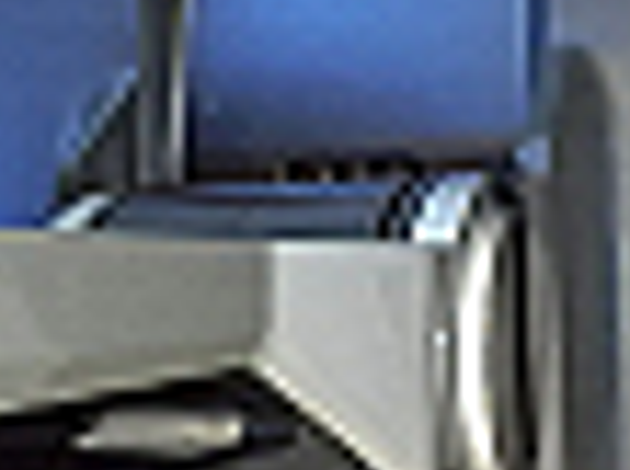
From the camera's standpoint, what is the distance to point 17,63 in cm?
51.4

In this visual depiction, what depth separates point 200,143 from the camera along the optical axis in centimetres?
49.0

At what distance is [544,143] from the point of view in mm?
345

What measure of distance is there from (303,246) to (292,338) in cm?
2.4

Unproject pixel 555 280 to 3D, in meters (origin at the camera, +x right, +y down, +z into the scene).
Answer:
(0.077, 0.015, 0.325)

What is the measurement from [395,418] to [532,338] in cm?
6.1

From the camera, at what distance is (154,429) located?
279 mm

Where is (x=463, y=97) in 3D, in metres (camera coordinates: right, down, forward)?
(0.064, -0.059, 0.438)

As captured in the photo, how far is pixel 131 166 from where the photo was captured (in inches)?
18.91

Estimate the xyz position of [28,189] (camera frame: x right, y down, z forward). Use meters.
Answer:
(-0.131, -0.022, 0.502)

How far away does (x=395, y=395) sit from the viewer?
294mm

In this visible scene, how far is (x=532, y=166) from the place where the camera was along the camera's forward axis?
0.332 meters

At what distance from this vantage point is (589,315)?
1.138 ft

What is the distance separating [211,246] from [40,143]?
0.947 ft

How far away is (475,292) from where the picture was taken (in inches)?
12.10

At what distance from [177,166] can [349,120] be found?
8.3 centimetres
